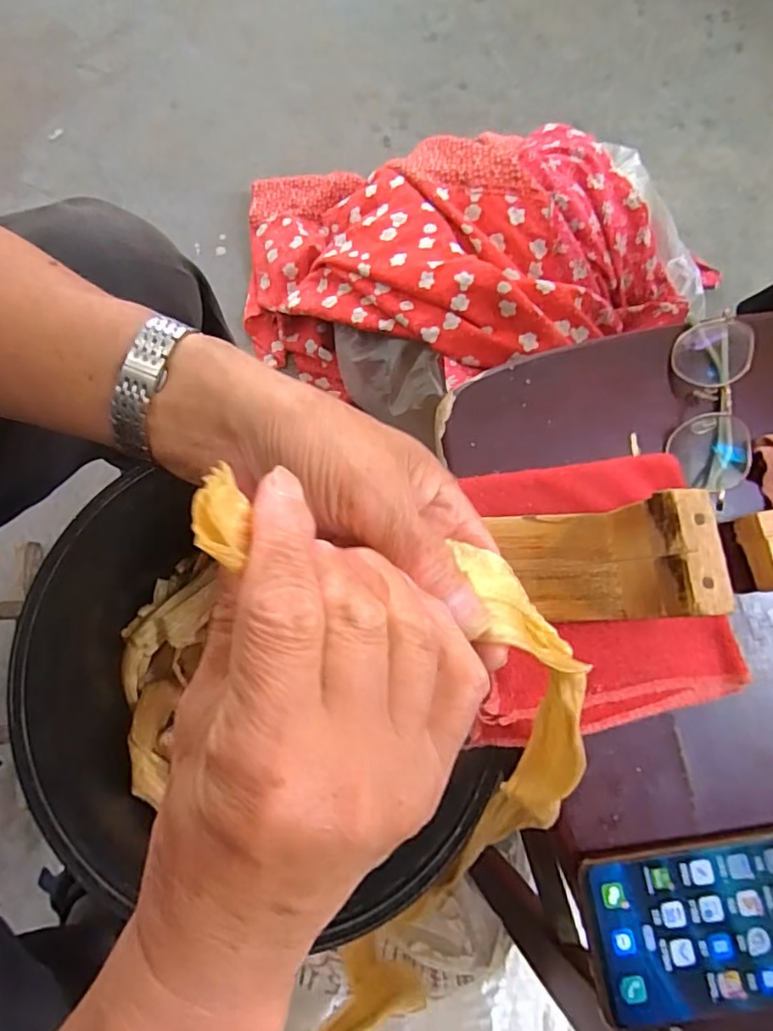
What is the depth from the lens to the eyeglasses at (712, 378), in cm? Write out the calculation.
Edges: (720, 317), (718, 509)
Actual size across the view ≈ 12.4 cm
Size in the image = √((720 - 718)² + (509 - 317)²) = 192 px
Focal length ≈ 580 px
Distance from the camera = focal length × actual size / size in the image = 580 × 12.4 / 192 = 37.5 cm
